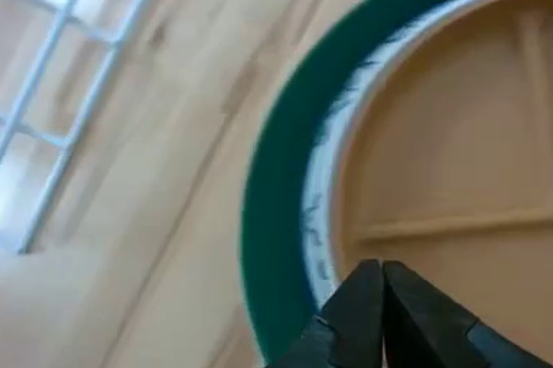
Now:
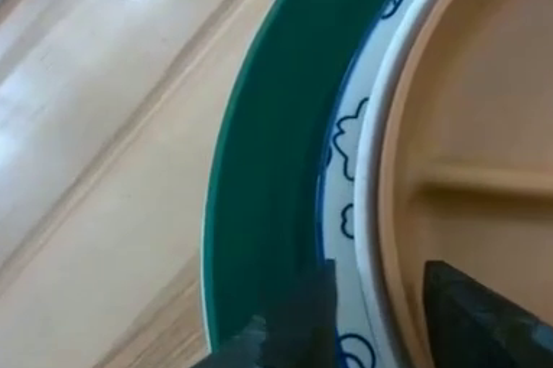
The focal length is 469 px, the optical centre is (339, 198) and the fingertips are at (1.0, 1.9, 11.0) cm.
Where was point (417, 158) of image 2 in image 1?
[355, 225]
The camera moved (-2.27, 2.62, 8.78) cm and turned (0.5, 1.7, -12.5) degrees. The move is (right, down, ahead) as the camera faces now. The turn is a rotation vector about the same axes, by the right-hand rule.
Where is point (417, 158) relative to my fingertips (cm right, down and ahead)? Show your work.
Match in image 1: (355, 225)
Lens distortion: small
With the camera's turn undone = (355, 225) rotated by (-0.5, -1.7, 12.5) degrees = (335, 230)
Shift in x = 335 - 417 = -82 px
Pixels from centre = 335 - 339 = -4 px
Depth = (focal length * move right - pixels from centre * move ahead) / shift = (469 * (-2.27) - (-4) * 8.78) / (-82) = (-1064.63 - (-35.12)) / (-82) = -1029.51 / (-82) = 12.6 cm
Right of the camera = (x - centre x) * depth / focal length = (417 - 339) * 12.6 / 469 = 2.1 cm
Down from the camera = (y - centre y) * depth / focal length = (158 - 198) * 12.6 / 469 = -1.1 cm
Offset = (right, down, depth) - fingertips = (2.1, -1.1, 12.6) - (1.0, 1.9, 11.0) = (1.1, -3.0, 1.6) cm
Between the fingers? no
